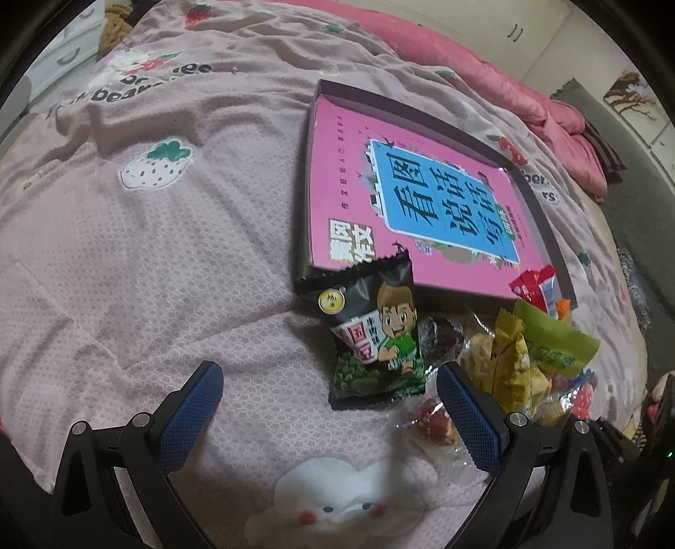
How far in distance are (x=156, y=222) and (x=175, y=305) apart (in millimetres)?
55

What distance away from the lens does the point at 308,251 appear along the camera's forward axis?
0.395 ft

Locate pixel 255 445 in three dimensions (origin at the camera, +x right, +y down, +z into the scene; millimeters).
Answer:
(-36, 73, 102)

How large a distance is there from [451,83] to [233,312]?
59.3 centimetres

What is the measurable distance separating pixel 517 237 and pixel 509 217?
30mm

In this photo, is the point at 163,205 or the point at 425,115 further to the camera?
the point at 425,115

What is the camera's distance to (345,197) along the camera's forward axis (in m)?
0.179

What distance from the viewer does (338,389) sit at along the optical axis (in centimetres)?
12.1

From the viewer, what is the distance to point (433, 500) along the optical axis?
0.113 m

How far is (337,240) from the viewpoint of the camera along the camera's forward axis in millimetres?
161

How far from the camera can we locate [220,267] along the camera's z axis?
0.417 ft

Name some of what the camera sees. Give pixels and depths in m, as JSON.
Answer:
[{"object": "pink book", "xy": [422, 199], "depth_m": 0.207}]

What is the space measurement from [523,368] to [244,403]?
14.0cm

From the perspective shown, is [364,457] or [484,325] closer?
[364,457]

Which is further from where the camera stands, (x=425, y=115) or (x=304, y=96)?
(x=425, y=115)

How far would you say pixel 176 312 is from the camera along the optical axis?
0.112 metres

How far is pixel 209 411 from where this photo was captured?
3.62 inches

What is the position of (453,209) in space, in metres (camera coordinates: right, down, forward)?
(0.113, -0.075, 0.217)
